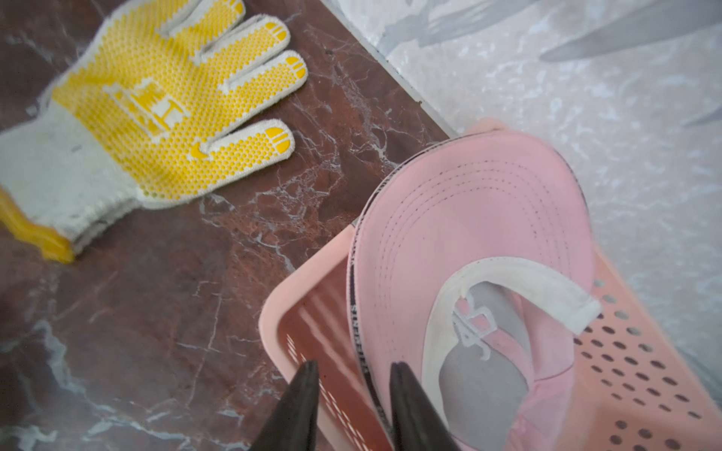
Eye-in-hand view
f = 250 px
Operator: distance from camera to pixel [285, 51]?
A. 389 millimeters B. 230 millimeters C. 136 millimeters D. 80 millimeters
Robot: B
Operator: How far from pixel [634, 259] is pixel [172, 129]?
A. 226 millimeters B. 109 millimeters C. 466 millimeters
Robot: C
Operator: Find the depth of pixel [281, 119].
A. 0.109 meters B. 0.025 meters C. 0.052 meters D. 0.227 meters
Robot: D
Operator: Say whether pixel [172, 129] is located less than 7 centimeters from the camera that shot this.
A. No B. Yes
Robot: A
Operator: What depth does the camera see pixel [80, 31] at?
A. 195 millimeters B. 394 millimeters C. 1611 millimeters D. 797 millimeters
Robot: A
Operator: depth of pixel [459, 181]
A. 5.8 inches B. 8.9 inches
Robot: A
